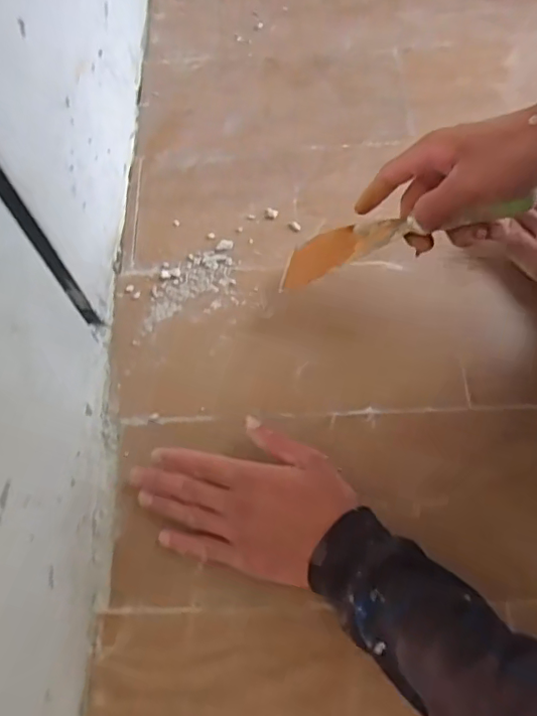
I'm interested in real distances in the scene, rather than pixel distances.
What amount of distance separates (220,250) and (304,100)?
22.3 cm

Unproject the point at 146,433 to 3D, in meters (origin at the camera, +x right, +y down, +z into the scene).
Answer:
(-0.106, 0.065, 0.486)

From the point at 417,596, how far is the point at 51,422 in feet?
0.861

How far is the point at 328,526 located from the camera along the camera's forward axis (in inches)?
16.28

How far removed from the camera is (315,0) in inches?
27.45

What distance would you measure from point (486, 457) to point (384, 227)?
8.13 inches

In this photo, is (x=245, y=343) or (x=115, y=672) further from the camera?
(x=245, y=343)

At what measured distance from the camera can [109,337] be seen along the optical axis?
0.527 metres

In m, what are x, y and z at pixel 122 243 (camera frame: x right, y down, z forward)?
(-0.151, -0.119, 0.568)

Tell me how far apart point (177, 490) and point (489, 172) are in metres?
0.321

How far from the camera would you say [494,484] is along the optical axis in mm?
467

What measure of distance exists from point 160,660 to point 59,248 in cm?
31.4

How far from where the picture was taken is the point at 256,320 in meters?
0.526

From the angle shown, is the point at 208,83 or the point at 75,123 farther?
the point at 208,83

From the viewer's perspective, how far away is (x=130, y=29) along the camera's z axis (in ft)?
2.024

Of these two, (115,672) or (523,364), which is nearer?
(115,672)

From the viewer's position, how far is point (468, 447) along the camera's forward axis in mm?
478

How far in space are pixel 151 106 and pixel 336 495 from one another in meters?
0.495

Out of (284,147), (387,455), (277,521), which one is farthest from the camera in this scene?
(284,147)

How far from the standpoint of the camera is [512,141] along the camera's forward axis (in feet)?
1.181

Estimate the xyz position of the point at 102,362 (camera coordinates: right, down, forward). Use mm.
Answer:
(-154, 3, 511)

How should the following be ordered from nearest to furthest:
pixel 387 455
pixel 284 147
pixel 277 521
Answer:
pixel 277 521
pixel 387 455
pixel 284 147

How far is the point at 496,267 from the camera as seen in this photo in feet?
1.781
